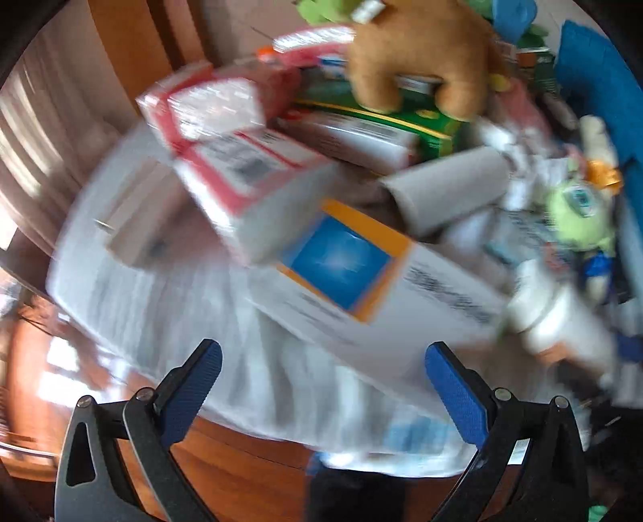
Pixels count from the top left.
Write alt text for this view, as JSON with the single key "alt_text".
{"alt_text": "Blurred view from a gripper with blue pads towards a cluttered table of boxes, packages, bottles and a brown plush animal."}
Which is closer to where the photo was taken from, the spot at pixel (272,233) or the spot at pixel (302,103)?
Looks like the spot at pixel (272,233).
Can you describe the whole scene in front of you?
A table with a pale cover is crowded with a jumble of items, including a white box with a blue and orange panel, red and white packages, a grey-white cylinder, white bottles and a brown plush animal. The table stands on a shiny reddish-brown wooden floor, with a pale curtain to the left. My two dark gripper fingers with blue pads show at the bottom, and the picture is somewhat blurred.
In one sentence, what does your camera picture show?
It shows a blurry view past my open gripper of a covered table piled with boxes, packages, bottles and a brown plush animal.
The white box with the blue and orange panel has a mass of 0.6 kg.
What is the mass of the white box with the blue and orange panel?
0.6 kg
